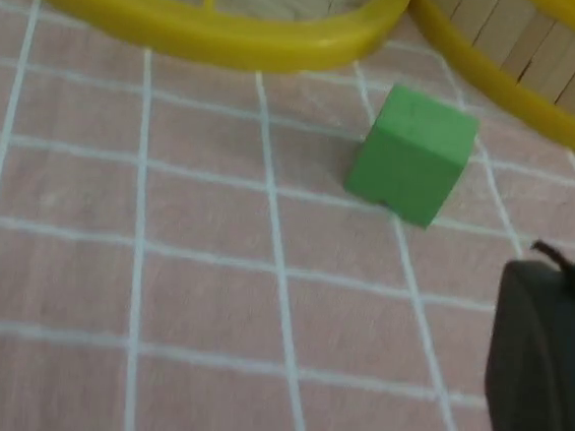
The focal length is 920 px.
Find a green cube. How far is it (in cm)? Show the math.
Position in the image: (410, 154)
Edge pixels: (386, 207), (441, 103)
Span in the image = √((441 − 386)² + (207 − 103)²) = 118 px
Actual span ≈ 4.4 cm
Distance from the camera = focal length × actual span ÷ span in the image = 920 × 4.4 ÷ 118 = 34.3 cm
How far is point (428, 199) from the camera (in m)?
0.34
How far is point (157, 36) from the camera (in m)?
0.38
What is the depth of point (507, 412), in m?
0.11
